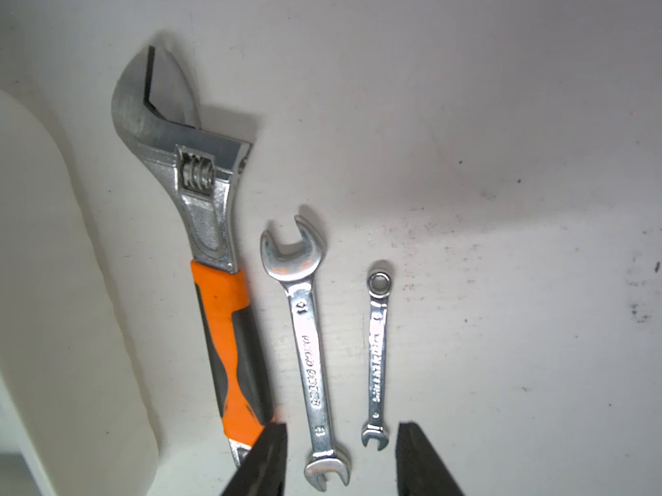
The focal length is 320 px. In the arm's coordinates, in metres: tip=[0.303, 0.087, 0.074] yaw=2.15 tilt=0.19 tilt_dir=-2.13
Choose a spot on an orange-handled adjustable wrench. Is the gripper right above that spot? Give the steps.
Orange-handled adjustable wrench: at (216, 270)
Going straight down, the gripper lands at: (346, 325)
Gap right in the picture ≈ -0.059 m
Gap up in the picture ≈ 0.028 m
Picture right, in the arm's axes = (cos(yaw), sin(yaw)) = (cos(2.15), sin(2.15)) = (-0.547, 0.837)
Picture up, in the arm's axes = (-sin(yaw), cos(yaw)) = (-0.837, -0.547)
Move = gap right * picture right + gap up * picture up = -0.059 * (-0.547, 0.837) + 0.028 * (-0.837, -0.547) = (0.009, -0.065) m
Goal = tip + move = (0.303, 0.087) + (0.009, -0.065) = (0.312, 0.022) m
Length of the move = sqrt(0.009^2 + (-0.065)^2) = 0.066 m
Lined up (within 0.02 m)? 0.066 >= 0.02, so no
